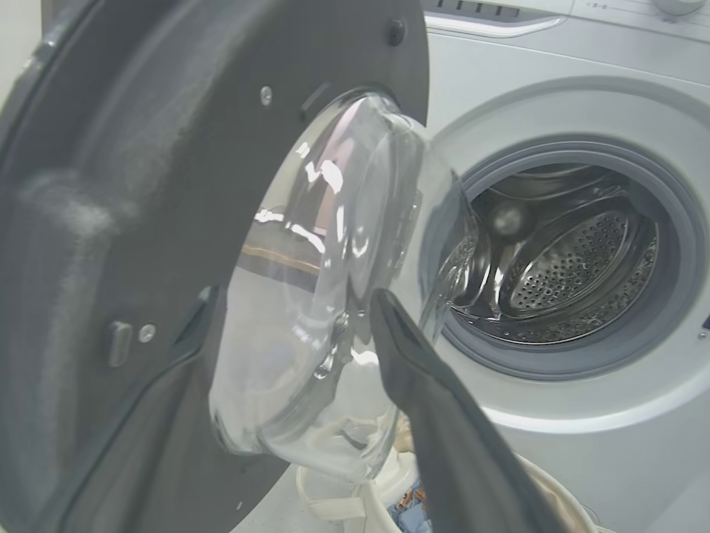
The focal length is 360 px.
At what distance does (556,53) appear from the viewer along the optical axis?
1.412 ft

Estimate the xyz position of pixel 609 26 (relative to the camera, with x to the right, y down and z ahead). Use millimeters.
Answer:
(277, -262, 412)

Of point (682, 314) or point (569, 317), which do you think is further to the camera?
point (569, 317)

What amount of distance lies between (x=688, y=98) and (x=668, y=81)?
0.030 metres

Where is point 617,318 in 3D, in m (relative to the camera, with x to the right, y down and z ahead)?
(0.376, 0.075, 0.569)

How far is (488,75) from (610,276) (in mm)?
574

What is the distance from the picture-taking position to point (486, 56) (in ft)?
1.472

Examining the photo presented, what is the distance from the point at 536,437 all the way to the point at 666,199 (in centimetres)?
37.9

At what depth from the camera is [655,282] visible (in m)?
0.526

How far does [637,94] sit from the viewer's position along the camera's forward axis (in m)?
0.434

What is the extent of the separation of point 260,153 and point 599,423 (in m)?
0.647

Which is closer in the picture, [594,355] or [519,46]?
[519,46]

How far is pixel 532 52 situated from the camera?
17.16 inches

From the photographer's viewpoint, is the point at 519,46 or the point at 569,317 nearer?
the point at 519,46

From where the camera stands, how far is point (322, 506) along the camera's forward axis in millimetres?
464

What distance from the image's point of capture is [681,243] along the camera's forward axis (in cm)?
48.1

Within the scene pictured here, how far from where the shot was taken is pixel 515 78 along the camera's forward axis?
0.446 metres

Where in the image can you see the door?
(131, 223)
